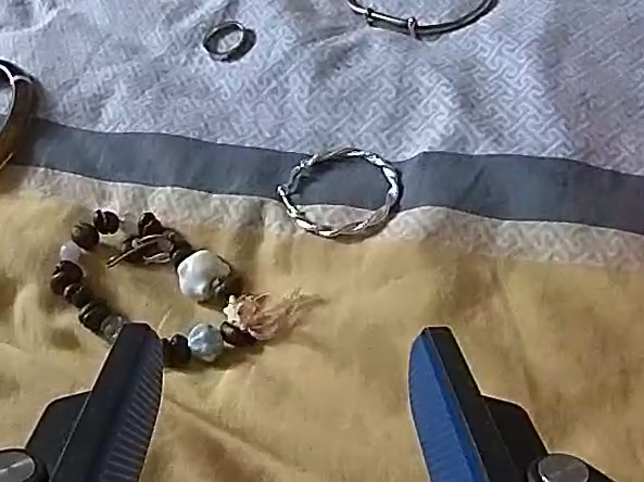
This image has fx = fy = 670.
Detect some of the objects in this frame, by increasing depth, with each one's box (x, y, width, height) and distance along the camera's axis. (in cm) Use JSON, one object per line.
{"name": "beaded bracelet", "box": [50, 210, 254, 158], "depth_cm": 21.1}
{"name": "silver ring", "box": [202, 20, 54, 43], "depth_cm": 29.8}

